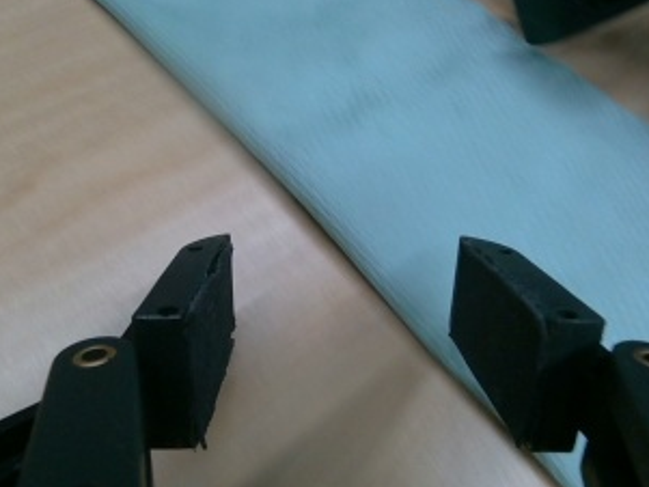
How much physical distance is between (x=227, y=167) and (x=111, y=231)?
0.04 m

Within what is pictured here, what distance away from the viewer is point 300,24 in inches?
6.78

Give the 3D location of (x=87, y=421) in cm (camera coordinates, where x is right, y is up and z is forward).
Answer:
(-2.7, -2.1, 5.2)

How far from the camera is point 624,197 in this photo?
155mm

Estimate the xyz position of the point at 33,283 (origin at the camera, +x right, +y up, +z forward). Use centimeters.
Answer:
(-7.0, -1.0, 10.9)

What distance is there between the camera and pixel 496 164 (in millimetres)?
152

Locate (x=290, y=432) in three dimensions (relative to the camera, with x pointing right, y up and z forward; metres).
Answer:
(-0.008, -0.042, 0.103)

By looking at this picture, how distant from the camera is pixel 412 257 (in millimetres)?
131

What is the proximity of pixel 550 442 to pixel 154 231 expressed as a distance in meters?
0.10

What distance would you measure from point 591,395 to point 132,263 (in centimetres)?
10.0

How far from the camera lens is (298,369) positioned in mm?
110

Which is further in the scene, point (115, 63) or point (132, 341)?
point (115, 63)

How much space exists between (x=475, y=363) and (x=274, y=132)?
9.1 cm

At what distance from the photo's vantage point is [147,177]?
129 millimetres

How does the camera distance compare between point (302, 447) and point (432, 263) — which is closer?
point (302, 447)

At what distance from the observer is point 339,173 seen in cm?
14.1

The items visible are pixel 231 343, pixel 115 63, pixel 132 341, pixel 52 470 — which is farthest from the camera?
pixel 115 63

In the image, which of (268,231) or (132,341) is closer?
(132,341)

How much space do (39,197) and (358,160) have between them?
3.57 inches

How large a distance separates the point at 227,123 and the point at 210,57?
0.100 ft

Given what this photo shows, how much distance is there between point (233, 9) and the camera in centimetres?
17.0

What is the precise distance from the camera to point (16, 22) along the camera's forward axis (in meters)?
0.15

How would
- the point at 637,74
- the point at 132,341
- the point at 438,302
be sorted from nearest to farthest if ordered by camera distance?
the point at 132,341
the point at 438,302
the point at 637,74
